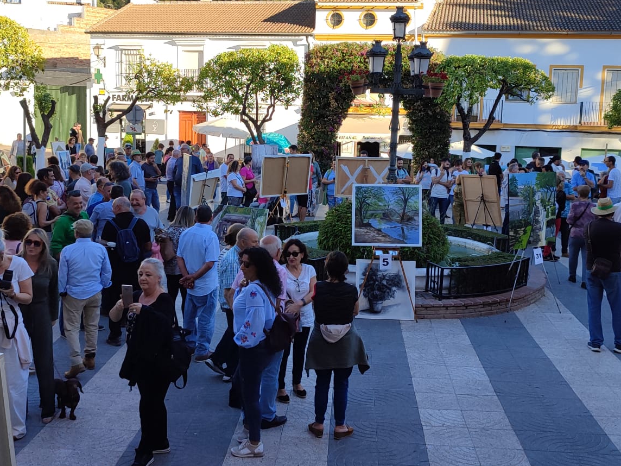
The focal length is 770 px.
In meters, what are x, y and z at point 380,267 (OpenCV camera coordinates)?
(0.84, 0.41, 9.24)

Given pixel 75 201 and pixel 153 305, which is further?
pixel 75 201

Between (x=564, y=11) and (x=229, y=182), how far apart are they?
26.9 metres

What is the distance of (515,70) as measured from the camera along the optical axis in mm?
26534

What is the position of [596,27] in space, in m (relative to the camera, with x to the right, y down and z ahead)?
(12.99, -9.32, 34.57)

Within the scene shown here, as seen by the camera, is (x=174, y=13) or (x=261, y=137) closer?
(x=261, y=137)

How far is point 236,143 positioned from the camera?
37337 millimetres

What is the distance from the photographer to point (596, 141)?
113ft

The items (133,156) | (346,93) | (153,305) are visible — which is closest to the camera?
(153,305)

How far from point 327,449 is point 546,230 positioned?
8360 mm

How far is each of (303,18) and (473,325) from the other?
3140cm

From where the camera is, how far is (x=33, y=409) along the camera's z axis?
6444 millimetres

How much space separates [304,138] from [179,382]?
17.4 metres

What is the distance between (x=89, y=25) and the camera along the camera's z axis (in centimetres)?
4238

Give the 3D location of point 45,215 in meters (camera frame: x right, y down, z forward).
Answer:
(-3.26, -0.22, 9.49)

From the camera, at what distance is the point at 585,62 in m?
34.8

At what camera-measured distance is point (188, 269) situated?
24.3 feet

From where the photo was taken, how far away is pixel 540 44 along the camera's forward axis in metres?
34.9

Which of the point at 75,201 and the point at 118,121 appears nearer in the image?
the point at 75,201

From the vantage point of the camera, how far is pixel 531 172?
15.5m

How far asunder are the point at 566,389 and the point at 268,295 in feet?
10.9

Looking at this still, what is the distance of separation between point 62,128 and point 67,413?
3565cm

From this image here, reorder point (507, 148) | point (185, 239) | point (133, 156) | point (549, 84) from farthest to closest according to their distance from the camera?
point (507, 148) → point (549, 84) → point (133, 156) → point (185, 239)
